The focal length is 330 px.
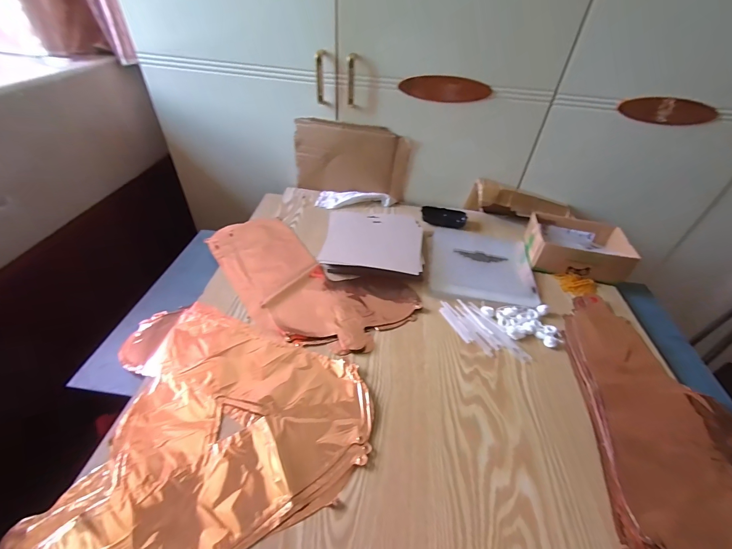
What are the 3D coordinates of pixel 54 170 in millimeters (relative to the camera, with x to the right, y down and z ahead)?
(-773, -259, 825)

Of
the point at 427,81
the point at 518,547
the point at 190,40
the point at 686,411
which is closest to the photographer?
the point at 518,547

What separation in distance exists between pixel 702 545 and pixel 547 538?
0.175m

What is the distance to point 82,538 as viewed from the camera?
0.335 metres

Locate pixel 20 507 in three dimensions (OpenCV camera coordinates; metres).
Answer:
(-0.807, 0.544, 0.776)

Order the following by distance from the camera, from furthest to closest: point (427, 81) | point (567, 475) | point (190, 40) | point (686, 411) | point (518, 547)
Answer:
point (190, 40), point (427, 81), point (686, 411), point (567, 475), point (518, 547)

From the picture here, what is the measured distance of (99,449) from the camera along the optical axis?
40.2 cm

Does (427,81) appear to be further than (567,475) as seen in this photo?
Yes

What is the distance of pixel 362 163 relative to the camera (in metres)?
0.827

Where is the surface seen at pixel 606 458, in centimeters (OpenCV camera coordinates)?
(31.5, 24.0, 43.4)

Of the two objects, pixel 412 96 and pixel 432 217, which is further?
pixel 432 217

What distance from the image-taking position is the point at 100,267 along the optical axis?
1.092 meters

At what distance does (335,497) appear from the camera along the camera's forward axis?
380 millimetres

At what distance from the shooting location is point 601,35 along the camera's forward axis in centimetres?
88.0

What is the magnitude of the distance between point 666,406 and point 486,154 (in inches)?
22.97

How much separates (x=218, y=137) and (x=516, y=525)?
3.313 ft

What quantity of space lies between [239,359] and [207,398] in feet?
0.223

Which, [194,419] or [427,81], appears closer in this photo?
[194,419]

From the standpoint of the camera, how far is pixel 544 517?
382mm

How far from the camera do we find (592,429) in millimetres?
462

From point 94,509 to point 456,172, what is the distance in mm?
859

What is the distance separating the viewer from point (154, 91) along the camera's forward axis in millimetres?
806

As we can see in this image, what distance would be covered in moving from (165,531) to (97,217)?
1.094 m
